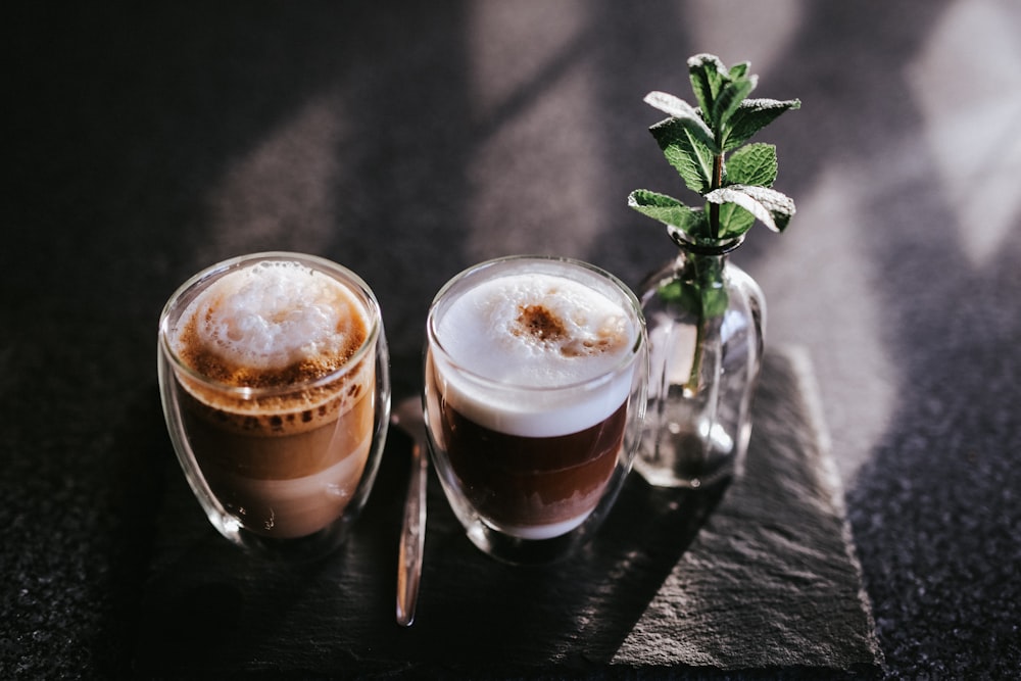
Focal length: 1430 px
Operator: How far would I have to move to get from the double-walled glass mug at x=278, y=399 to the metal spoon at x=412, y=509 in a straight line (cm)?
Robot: The double-walled glass mug at x=278, y=399 and the metal spoon at x=412, y=509 sit about 9.9 cm from each other.
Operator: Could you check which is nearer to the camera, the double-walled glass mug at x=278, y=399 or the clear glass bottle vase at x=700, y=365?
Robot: Between the double-walled glass mug at x=278, y=399 and the clear glass bottle vase at x=700, y=365, the lens is nearest to the double-walled glass mug.
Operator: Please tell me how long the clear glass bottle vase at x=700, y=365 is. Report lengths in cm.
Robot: The estimated length of the clear glass bottle vase at x=700, y=365 is 10.5 cm.
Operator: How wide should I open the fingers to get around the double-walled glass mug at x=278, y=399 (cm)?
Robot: The width of the double-walled glass mug at x=278, y=399 is 8.5 cm.
